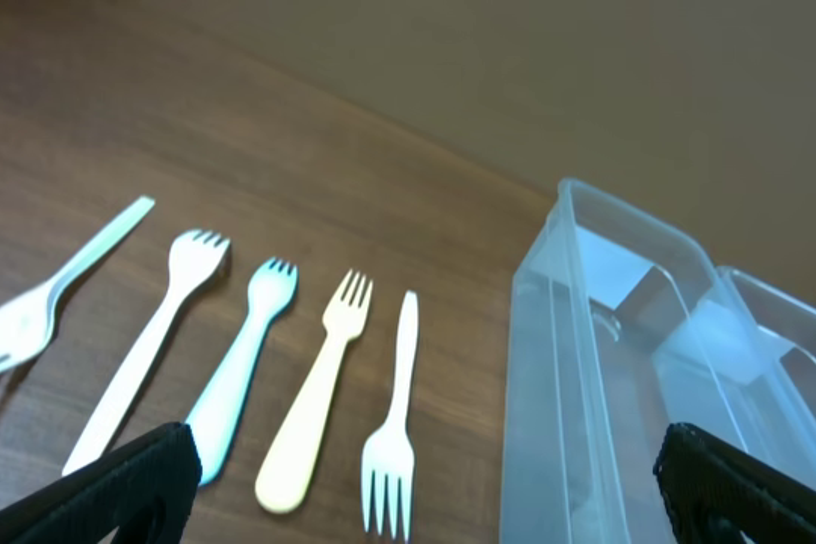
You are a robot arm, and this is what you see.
Input: Suppose the picture is rotated 360 degrees. Which side of the gripper would the forks at [319, 395] then be on, right or left?
Output: Left.
Input: Suppose I mirror this picture across its vertical axis. Would the containers at [584, 377] then appear on the right or left?
Output: Left.
Input: Hooking the containers at [584, 377] and towing it rightward across the picture would take it which way, toward the centre or away from the centre?
Output: Away from the centre.
